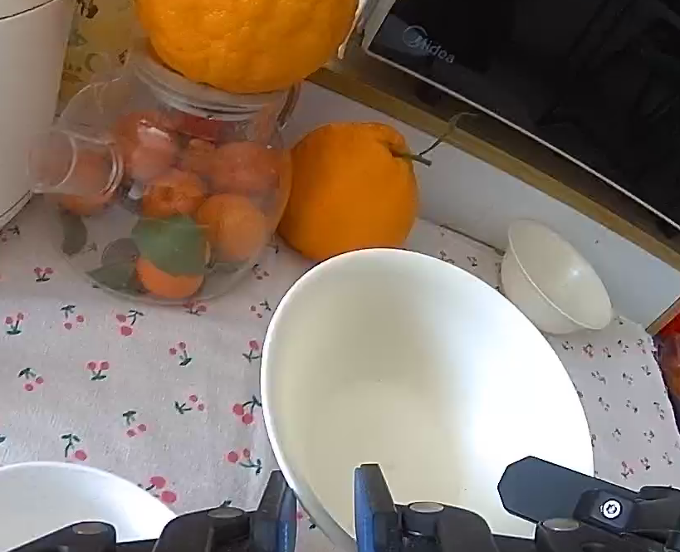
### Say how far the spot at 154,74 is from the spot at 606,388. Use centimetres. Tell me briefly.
42.7 centimetres

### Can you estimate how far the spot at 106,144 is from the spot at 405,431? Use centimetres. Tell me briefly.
That's roughly 17.9 centimetres.

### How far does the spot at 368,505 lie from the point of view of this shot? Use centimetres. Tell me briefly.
It's roughly 11.4 centimetres from the lens.

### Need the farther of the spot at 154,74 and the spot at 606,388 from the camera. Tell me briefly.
The spot at 606,388 is further.

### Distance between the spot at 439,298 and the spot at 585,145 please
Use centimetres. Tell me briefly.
They're about 30.5 centimetres apart.

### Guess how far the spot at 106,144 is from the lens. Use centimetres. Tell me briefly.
Maybe 26.0 centimetres.

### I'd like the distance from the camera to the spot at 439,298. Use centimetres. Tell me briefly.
Depth: 20.4 centimetres.

